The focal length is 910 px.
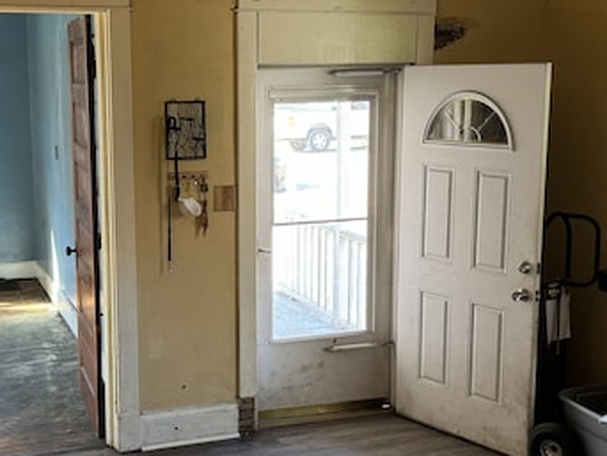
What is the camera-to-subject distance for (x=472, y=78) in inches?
174

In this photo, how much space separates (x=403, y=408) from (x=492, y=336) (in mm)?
736

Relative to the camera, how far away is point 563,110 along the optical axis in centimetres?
491

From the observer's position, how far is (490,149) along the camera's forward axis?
4.37m

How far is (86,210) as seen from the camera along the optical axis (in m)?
4.61

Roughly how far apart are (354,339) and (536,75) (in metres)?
1.69

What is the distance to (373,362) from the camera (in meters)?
5.02

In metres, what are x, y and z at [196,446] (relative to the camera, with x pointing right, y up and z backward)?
(-0.53, -1.07, -4.46)

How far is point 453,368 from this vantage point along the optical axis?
4661 millimetres

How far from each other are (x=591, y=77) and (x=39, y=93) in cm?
467

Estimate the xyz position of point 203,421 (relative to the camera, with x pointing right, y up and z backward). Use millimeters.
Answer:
(-499, -961, -4506)

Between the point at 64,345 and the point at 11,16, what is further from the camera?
the point at 11,16

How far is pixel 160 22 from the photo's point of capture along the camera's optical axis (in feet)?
13.7

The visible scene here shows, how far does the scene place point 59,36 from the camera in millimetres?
6467

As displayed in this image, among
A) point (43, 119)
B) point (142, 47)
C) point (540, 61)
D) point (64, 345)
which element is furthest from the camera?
point (43, 119)

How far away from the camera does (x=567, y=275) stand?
15.4 feet

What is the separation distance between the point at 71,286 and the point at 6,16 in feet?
8.78

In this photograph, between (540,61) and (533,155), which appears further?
(540,61)

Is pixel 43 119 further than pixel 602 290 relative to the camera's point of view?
Yes

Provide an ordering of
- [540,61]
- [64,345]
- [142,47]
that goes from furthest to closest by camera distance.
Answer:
[64,345]
[540,61]
[142,47]

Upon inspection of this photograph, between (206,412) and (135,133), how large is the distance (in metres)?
1.42

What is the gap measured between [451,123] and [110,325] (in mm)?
1922

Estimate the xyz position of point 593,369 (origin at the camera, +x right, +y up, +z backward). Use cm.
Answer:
(148, -73, -482)
